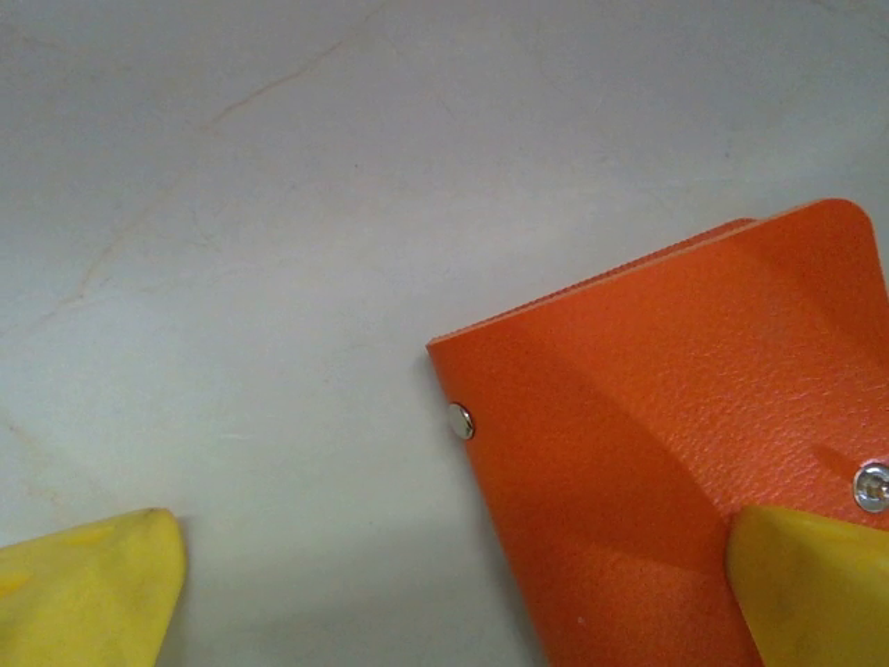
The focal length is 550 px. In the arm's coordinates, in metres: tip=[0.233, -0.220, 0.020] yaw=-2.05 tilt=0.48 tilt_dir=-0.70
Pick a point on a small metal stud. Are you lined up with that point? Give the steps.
Small metal stud: at (459, 416)
Spot straight below the gripper: (450, 525)
Offset right in the image ≈ 0.001 m
Offset up in the image ≈ 0.021 m
Image right, in the arm's axes = (cos(yaw), sin(yaw)) = (cos(-2.05), sin(-2.05)) = (-0.461, -0.887)
Image up, in the arm's axes = (-sin(yaw), cos(yaw)) = (0.887, -0.461)
Move = offset right * image right + offset up * image up = 0.001 * (-0.461, -0.887) + 0.021 * (0.887, -0.461) = (0.018, -0.011) m
New position = tip + move = (0.233, -0.220) + (0.018, -0.011) = (0.251, -0.231) m
Length of the move = sqrt(0.018^2 + (-0.011)^2) = 0.021 m
Lined up (within 0.02 m)? 0.021 >= 0.02, so no
